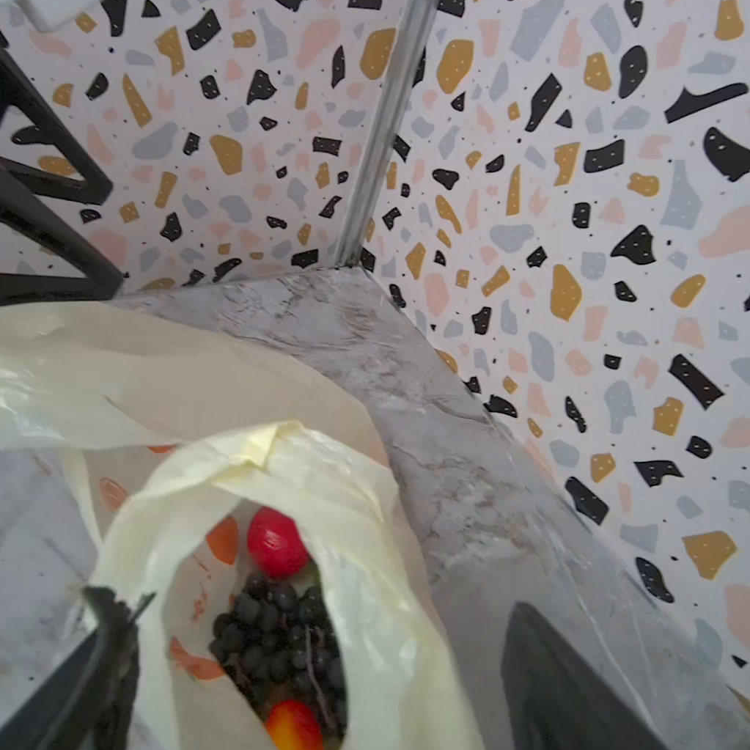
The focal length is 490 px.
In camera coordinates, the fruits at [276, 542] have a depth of 42.7 centimetres.
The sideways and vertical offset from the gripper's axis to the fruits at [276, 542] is 4.3 centimetres to the left and 24.2 centimetres down.
